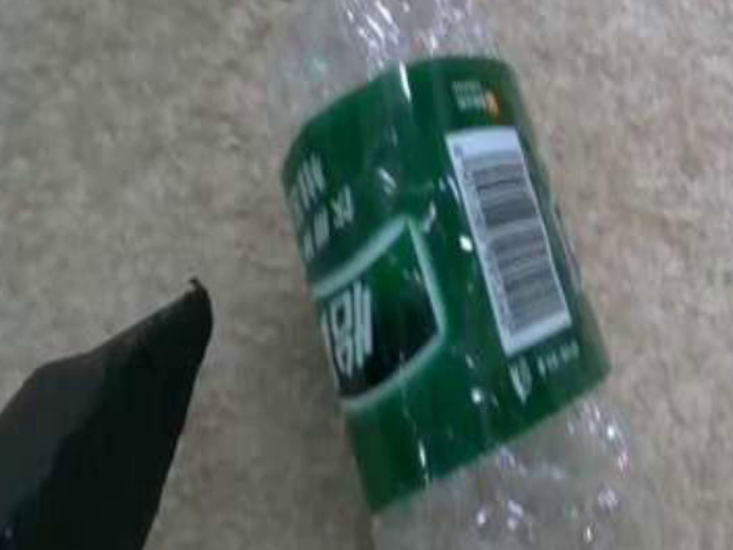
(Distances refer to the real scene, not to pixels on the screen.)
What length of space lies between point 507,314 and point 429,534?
35 millimetres

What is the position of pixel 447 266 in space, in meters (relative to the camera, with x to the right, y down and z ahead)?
(0.015, -0.001, 0.123)

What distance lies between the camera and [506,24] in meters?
0.237

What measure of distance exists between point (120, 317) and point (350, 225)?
2.93 inches

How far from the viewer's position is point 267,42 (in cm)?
20.6

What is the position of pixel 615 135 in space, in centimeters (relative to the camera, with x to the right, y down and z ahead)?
(9.0, -3.8, 23.8)

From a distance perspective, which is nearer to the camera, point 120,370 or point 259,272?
point 120,370

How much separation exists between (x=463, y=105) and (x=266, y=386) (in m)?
0.083

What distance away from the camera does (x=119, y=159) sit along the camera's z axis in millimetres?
185

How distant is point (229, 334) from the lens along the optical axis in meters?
0.182

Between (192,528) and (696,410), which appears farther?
(696,410)

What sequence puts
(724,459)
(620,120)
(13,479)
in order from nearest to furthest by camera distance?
1. (13,479)
2. (724,459)
3. (620,120)

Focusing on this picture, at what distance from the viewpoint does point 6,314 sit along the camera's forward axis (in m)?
0.169

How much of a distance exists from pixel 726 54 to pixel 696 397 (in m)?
0.121

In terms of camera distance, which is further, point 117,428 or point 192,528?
point 192,528

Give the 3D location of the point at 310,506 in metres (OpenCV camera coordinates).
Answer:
(-0.014, 0.045, 0.174)

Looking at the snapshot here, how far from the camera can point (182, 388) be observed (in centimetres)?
11.5

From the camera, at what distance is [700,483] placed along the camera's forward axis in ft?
0.650

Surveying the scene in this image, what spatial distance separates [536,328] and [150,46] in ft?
0.425

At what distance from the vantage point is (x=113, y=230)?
18.0 centimetres

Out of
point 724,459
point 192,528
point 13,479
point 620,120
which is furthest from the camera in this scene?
point 620,120

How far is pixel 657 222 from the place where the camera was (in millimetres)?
230

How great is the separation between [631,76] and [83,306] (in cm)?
19.7
